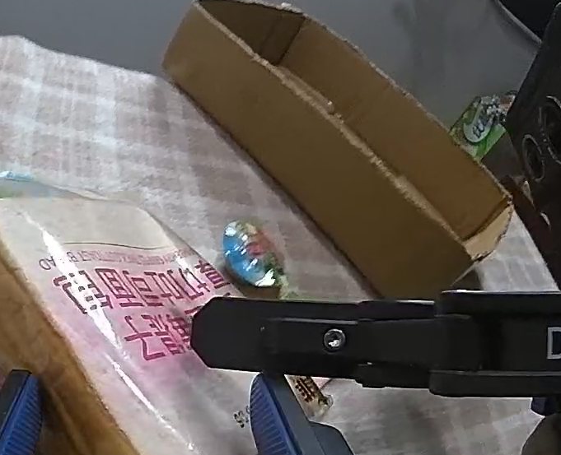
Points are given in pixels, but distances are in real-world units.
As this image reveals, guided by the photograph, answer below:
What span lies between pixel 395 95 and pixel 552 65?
0.28 m

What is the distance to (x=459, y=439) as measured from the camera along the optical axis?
0.847 feet

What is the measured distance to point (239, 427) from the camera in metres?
0.12

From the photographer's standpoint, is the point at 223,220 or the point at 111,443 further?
the point at 223,220

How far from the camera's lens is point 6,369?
10.4cm

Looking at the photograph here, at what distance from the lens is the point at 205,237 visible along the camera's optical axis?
257 millimetres

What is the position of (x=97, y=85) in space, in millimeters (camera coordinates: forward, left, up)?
(298, 112, 92)

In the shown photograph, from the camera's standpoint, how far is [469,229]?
0.41 m

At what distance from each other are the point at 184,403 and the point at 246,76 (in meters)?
0.24

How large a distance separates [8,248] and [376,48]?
2.720 ft

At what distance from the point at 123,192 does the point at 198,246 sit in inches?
1.85

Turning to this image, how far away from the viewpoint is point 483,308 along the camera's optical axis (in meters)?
0.09

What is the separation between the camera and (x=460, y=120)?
1.01 m

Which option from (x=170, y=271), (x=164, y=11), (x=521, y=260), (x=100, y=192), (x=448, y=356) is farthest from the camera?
(x=164, y=11)

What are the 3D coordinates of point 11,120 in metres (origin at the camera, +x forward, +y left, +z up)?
(0.234, 0.138, 0.058)

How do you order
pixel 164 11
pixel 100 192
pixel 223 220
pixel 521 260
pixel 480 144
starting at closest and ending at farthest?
pixel 100 192 < pixel 223 220 < pixel 521 260 < pixel 164 11 < pixel 480 144

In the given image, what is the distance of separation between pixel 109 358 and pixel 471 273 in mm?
358

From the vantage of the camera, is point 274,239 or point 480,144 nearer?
point 274,239

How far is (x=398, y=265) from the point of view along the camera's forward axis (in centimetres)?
28.7

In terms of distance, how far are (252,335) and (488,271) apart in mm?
367

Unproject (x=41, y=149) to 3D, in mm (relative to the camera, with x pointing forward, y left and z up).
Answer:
(235, 120, 41)

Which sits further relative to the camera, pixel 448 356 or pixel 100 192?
pixel 100 192

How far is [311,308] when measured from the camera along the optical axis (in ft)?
0.36
